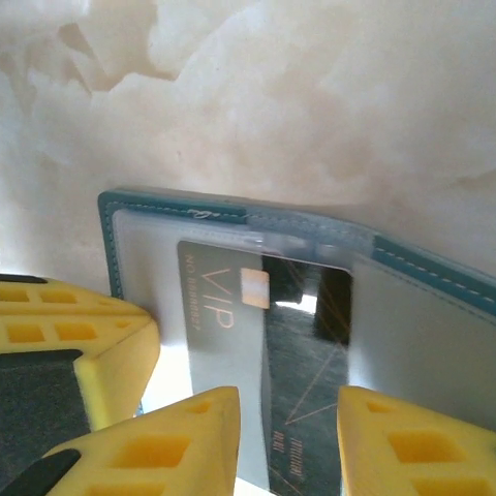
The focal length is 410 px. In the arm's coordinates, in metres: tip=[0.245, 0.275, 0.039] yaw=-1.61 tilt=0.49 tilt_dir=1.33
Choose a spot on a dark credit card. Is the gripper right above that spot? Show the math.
Dark credit card: at (307, 362)
Spot straight below the gripper: (320, 363)
Gap right in the picture ≈ -0.004 m
Gap up in the picture ≈ 0.000 m
Picture right, in the arm's axes = (cos(yaw), sin(yaw)) = (cos(-1.61), sin(-1.61)) = (-0.039, -0.999)
Picture up, in the arm's axes = (-sin(yaw), cos(yaw)) = (0.999, -0.039)
Move = gap right × picture right + gap up × picture up = -0.004 × (-0.039, -0.999) + 0.000 × (0.999, -0.039) = (0.000, 0.004) m
New position = tip + move = (0.245, 0.275) + (0.000, 0.004) = (0.245, 0.279) m
Length of the move = √(0.000² + 0.004²) = 0.004 m
Lined up (within 0.02 m)? 0.004 < 0.02, so yes
